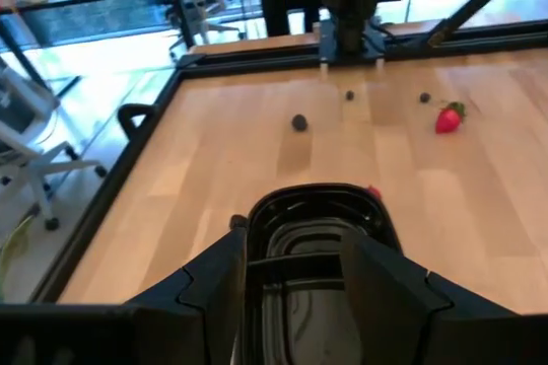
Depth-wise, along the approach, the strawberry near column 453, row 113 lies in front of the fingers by 370 millimetres.
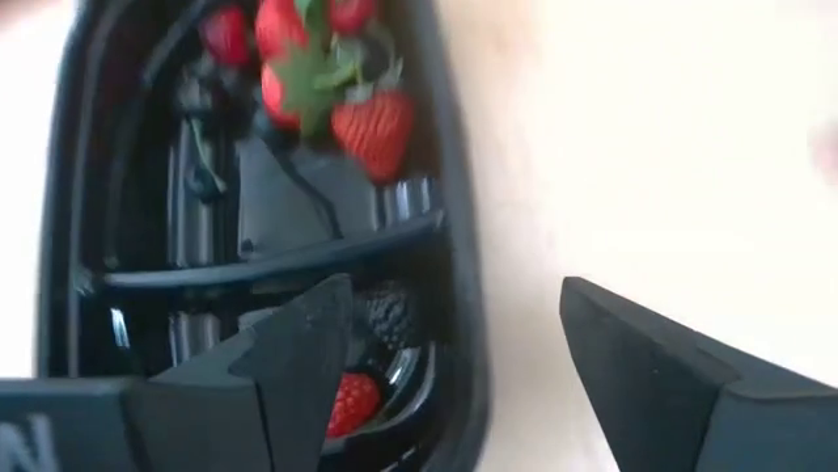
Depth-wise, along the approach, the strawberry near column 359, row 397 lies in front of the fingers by 28 millimetres.
